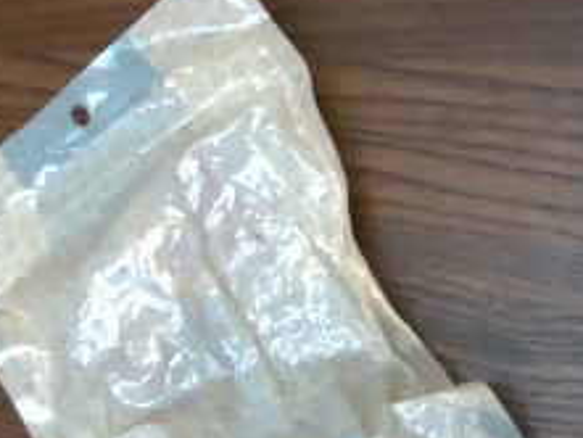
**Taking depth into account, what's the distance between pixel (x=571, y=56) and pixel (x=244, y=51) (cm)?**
10.1 cm.

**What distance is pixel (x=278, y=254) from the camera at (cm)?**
25.9 cm.

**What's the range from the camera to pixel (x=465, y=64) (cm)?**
28.3 cm.

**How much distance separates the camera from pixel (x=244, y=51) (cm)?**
27.0 cm.

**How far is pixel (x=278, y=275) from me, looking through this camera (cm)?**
25.8 cm.

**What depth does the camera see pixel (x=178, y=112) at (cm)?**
28.5 cm.

